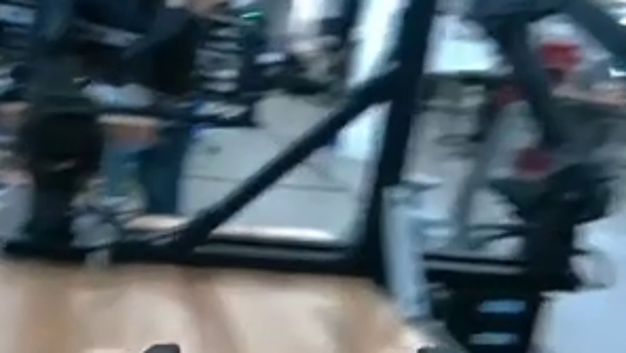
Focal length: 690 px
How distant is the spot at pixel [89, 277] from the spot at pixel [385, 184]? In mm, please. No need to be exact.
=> Approx. 332 mm.
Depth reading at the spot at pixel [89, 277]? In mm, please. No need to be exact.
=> Approx. 652 mm.
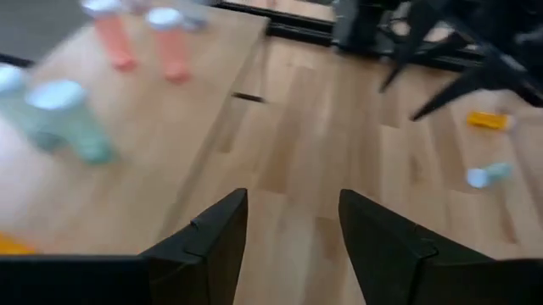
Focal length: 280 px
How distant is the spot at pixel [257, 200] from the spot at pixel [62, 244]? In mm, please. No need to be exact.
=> Approx. 220 mm.
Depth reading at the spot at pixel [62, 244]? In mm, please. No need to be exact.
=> Approx. 165 mm.
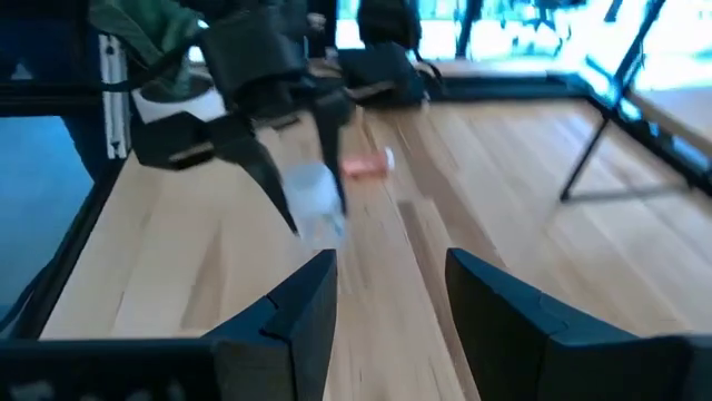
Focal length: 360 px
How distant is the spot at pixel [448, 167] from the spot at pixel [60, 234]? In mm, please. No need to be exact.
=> Approx. 439 mm.
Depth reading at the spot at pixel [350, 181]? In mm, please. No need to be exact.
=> Approx. 442 mm.
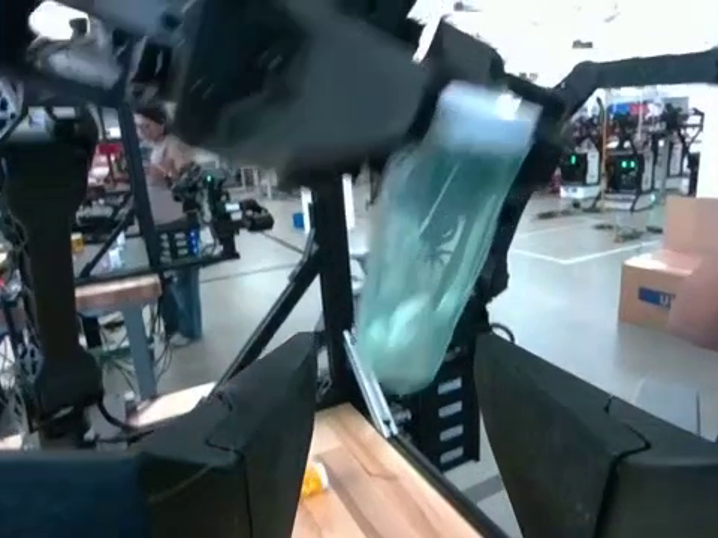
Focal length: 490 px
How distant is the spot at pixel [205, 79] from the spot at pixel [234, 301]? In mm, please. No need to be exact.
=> Approx. 3712 mm.
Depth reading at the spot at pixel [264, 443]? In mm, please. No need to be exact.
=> Approx. 64 mm.
